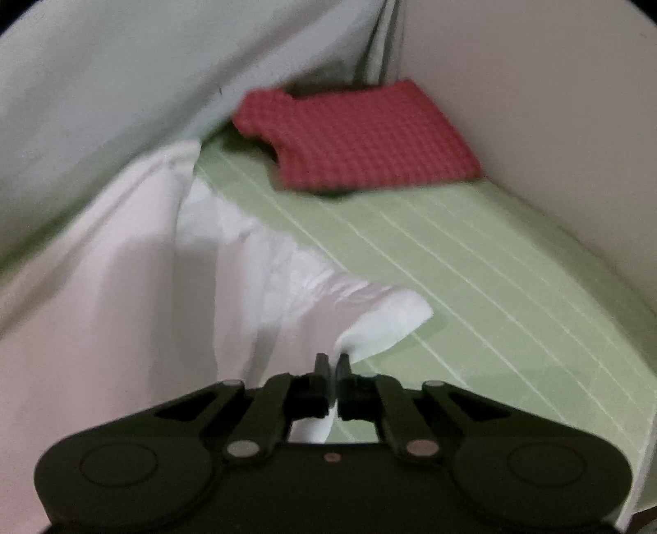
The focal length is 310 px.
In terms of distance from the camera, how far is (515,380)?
0.167 m

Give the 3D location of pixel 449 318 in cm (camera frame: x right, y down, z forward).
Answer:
(8.0, 2.2, 20.0)

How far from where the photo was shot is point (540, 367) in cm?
17.3

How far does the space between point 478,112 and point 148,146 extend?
1.386ft

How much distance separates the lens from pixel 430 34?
307 millimetres

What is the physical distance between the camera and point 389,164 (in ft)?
0.998

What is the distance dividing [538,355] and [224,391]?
0.206 metres

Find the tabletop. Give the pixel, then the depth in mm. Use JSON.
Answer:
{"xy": [493, 288], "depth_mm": 223}

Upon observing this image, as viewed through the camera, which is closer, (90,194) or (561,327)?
(561,327)

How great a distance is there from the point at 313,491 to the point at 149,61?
0.364 meters

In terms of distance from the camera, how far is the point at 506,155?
0.326 metres

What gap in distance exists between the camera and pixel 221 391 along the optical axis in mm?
80

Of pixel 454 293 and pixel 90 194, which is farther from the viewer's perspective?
pixel 90 194

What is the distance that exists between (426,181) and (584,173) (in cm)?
20.2

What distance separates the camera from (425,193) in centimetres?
31.7

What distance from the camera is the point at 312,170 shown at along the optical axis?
0.277 m

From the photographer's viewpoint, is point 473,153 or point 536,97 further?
point 473,153

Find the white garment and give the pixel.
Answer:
(386, 316)

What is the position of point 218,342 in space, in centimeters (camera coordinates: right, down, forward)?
(-6.7, 3.3, 16.7)
